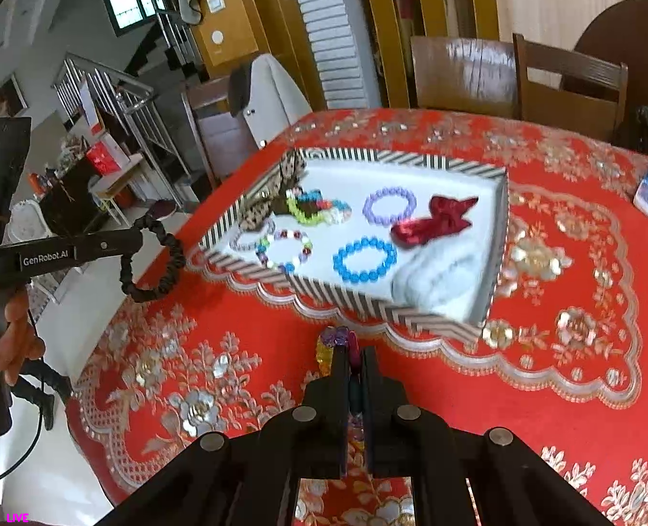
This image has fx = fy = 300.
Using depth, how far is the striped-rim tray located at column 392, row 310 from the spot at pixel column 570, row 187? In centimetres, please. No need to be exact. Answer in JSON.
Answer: {"value_cm": 34}
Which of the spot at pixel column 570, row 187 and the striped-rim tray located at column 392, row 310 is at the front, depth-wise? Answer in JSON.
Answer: {"value": "striped-rim tray located at column 392, row 310"}
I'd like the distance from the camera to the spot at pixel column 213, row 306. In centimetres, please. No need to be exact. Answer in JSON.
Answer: {"value_cm": 32}
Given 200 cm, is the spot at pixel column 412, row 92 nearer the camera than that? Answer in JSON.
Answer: {"value": true}
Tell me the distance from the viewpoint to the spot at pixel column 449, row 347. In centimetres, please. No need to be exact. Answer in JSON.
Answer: {"value_cm": 22}
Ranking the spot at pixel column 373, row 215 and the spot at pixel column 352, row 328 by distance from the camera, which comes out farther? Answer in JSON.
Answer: {"value": "spot at pixel column 373, row 215"}
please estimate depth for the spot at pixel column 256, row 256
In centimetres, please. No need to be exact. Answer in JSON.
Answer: {"value_cm": 35}
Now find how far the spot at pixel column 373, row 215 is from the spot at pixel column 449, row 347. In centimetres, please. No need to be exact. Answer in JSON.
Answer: {"value_cm": 19}
